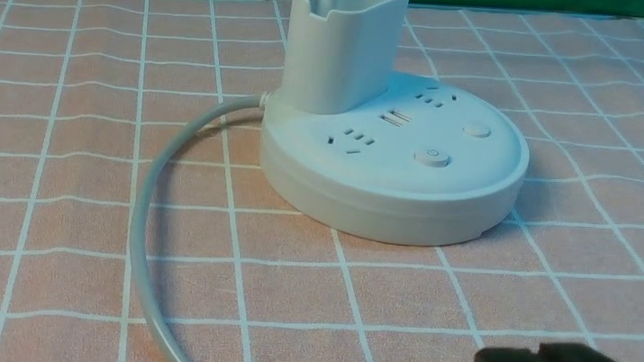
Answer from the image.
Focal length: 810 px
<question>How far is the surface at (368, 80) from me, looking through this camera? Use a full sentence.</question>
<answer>The surface at (368, 80) sits 41.9 centimetres from the camera.</answer>
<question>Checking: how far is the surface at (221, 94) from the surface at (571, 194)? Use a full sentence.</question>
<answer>The direct distance between the surface at (221, 94) and the surface at (571, 194) works out to 19.8 centimetres.</answer>
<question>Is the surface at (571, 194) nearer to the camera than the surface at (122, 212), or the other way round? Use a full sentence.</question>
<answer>Of the surface at (122, 212) and the surface at (571, 194), the one in front from the camera's view is the surface at (122, 212).</answer>
